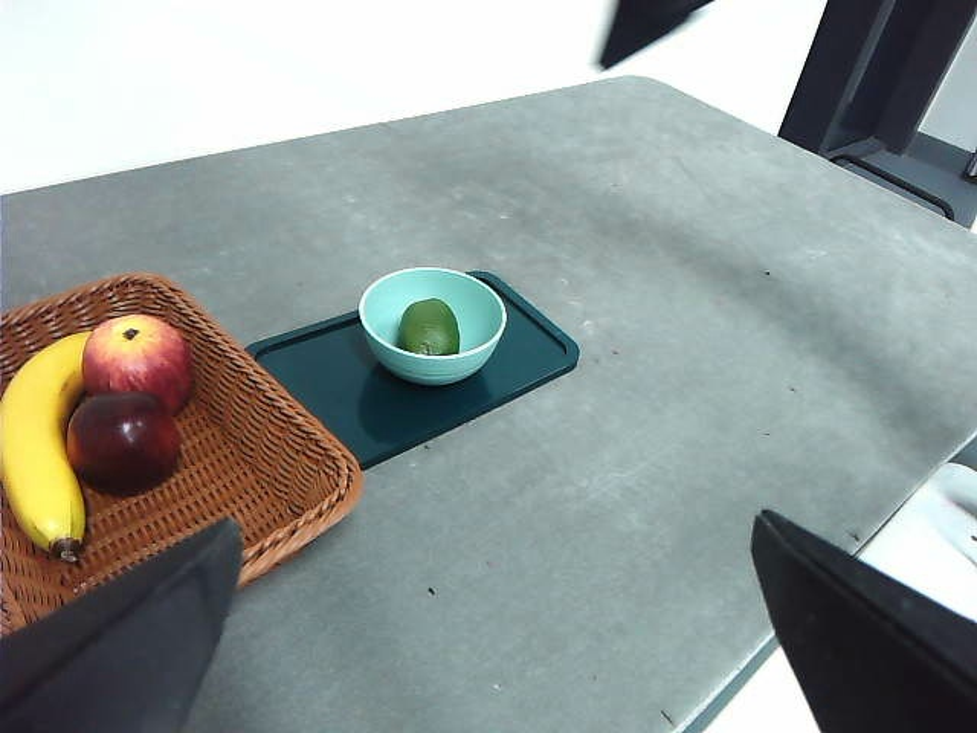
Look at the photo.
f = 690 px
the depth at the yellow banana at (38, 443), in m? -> I'd estimate 0.428 meters.
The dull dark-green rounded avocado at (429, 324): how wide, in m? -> Something like 0.048 meters.
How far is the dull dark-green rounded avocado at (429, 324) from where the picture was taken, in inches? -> The dull dark-green rounded avocado at (429, 324) sits about 22.5 inches away.
